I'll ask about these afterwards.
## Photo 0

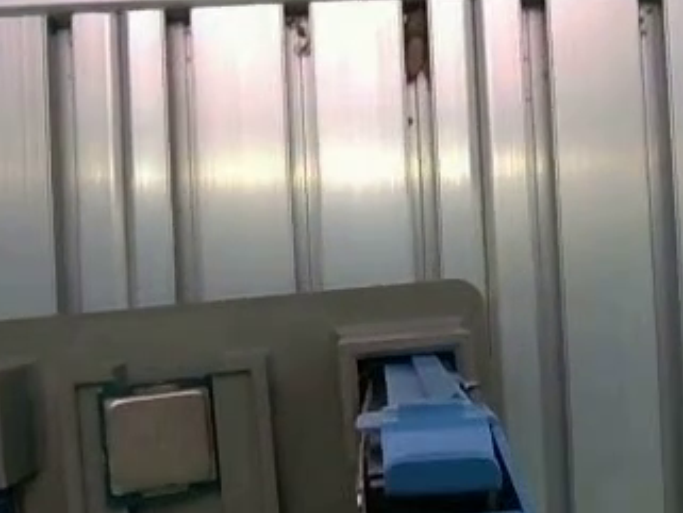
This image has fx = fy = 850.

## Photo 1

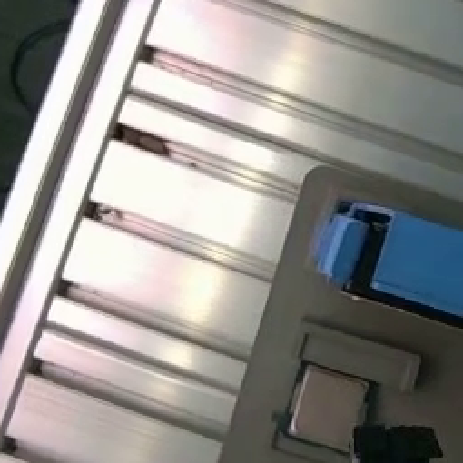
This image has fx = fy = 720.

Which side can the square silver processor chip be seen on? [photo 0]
Left.
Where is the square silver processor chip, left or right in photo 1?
Right.
